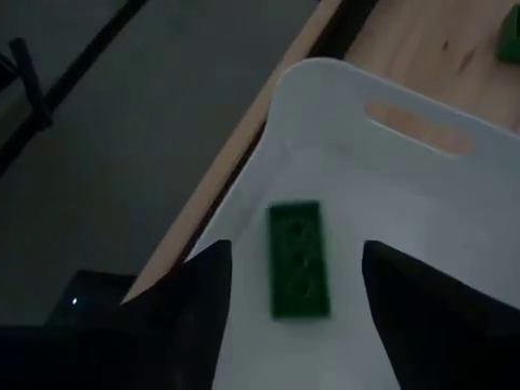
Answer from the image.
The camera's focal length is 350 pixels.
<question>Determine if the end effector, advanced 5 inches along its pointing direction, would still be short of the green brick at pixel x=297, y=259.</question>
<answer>No.</answer>
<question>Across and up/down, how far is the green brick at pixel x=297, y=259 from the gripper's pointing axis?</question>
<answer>Right 0.2 inches and down 1.5 inches.</answer>
